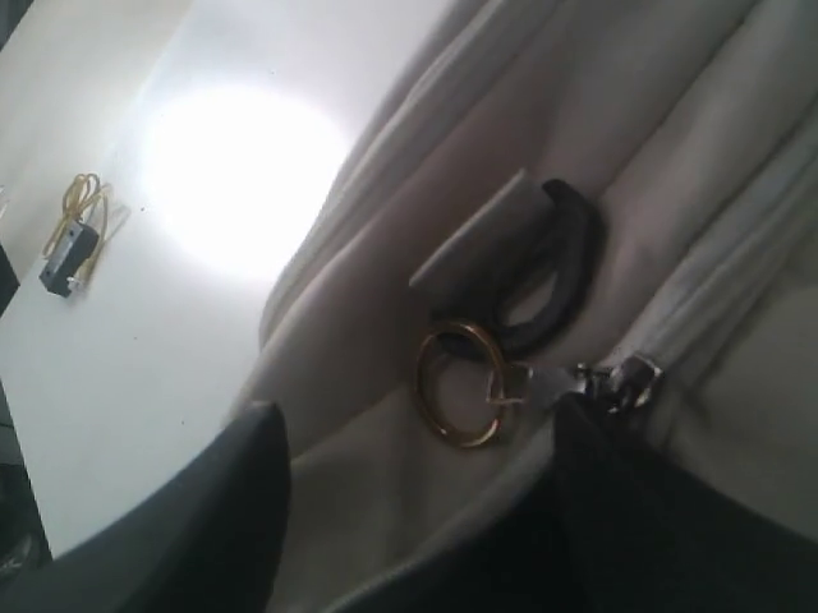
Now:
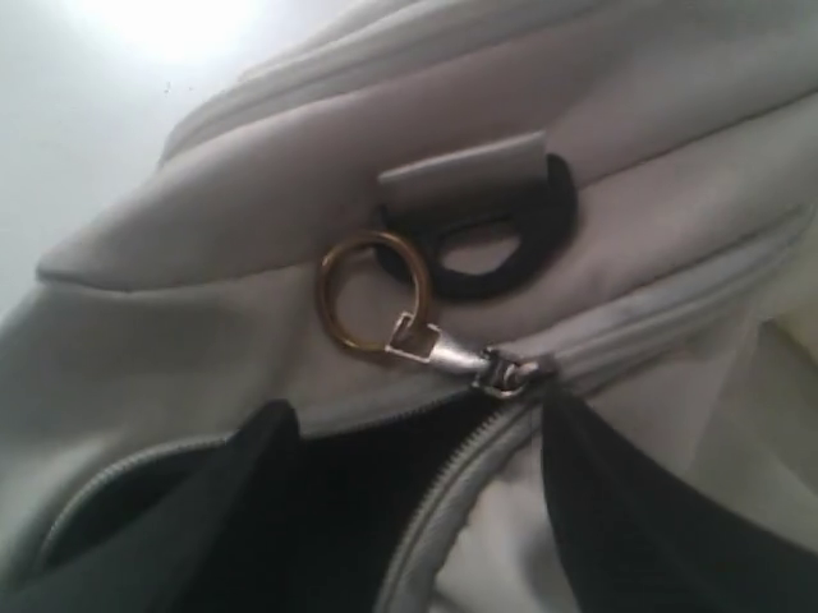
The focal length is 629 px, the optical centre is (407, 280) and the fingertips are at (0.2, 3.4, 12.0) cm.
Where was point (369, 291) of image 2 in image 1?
[459, 386]
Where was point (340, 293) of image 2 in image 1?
[439, 399]
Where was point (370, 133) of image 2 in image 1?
[390, 253]
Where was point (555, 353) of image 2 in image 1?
[642, 348]
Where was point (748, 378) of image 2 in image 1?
out of view
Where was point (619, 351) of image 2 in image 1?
[707, 314]
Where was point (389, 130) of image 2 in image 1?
[404, 242]
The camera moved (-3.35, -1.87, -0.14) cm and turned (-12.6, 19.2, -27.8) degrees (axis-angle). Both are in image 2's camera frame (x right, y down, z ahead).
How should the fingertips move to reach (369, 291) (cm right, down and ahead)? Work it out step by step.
Match in image 1: (459, 386)
Lens distortion: small
With the camera's turn undone = (459, 386) rotated by (12.6, -19.2, 27.8) degrees = (229, 213)
Parallax in x = 229 − 369 = -140 px
Pixels from centre = 229 − 407 = -178 px
Depth = (focal length × move right − pixels from centre × move ahead) / parallax = (629 × (-3.35) − (-178) × (-0.14)) / (-140) = (-2107.15 − 24.92) / (-140) = -2132.07 / (-140) = 15.2 cm
Right of the camera = (x − centre x) × depth / focal length = (369 − 407) × 15.2 / 629 = -0.9 cm
Down from the camera = (y − centre y) × depth / focal length = (291 − 280) × 15.2 / 629 = 0.3 cm
Offset = (right, down, depth) − fingertips = (-0.9, 0.3, 15.2) − (0.2, 3.4, 12.0) = (-1.1, -3.1, 3.2) cm
Between the fingers? no
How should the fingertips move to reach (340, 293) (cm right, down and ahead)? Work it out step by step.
Match in image 1: (439, 399)
Lens distortion: small
With the camera's turn undone = (439, 399) rotated by (12.6, -19.2, 27.8) degrees = (204, 215)
Parallax in x = 204 − 340 = -136 px
Pixels from centre = 204 − 407 = -203 px
Depth = (focal length × move right − pixels from centre × move ahead) / parallax = (629 × (-3.35) − (-203) × (-0.14)) / (-136) = (-2107.15 − 28.42) / (-136) = -2135.57 / (-136) = 15.7 cm
Right of the camera = (x − centre x) × depth / focal length = (340 − 407) × 15.7 / 629 = -1.7 cm
Down from the camera = (y − centre y) × depth / focal length = (293 − 280) × 15.7 / 629 = 0.3 cm
Offset = (right, down, depth) − fingertips = (-1.7, 0.3, 15.7) − (0.2, 3.4, 12.0) = (-1.9, -3.1, 3.7) cm
Between the fingers? no
